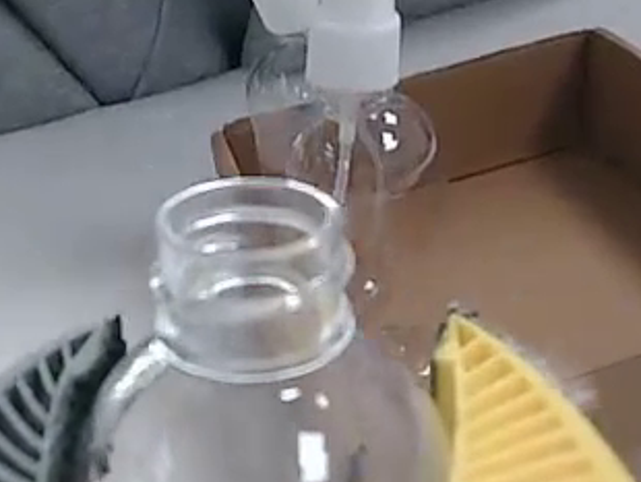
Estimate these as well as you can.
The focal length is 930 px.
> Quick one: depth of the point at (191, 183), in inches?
I'd say 15.9 inches.
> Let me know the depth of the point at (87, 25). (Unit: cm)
Looks like 42.0 centimetres.
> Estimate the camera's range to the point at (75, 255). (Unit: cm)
Somewhere near 37.5 centimetres.
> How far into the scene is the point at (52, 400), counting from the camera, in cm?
Somewhere near 10.0 centimetres.
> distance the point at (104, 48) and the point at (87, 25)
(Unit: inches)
~0.6 inches
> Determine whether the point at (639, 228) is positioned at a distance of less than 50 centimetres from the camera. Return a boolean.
True
